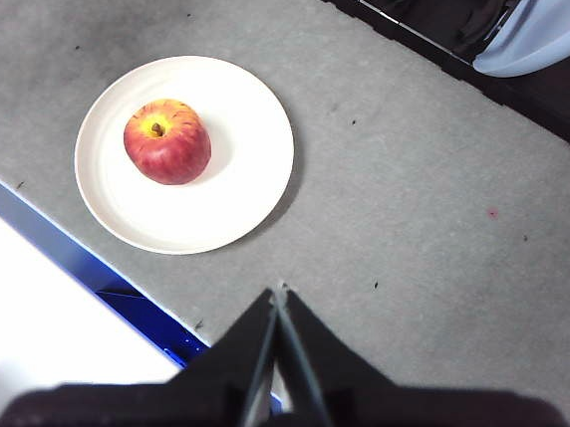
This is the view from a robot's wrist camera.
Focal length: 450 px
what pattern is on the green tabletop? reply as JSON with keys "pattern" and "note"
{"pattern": null, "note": "The tabletop is grey, not green, and has no regular pattern, just a few specks and marks."}
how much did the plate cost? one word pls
Unknown
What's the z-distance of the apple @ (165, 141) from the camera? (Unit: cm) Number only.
36.9
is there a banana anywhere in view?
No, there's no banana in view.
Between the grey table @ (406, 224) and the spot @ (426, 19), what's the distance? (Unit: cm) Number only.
23.4
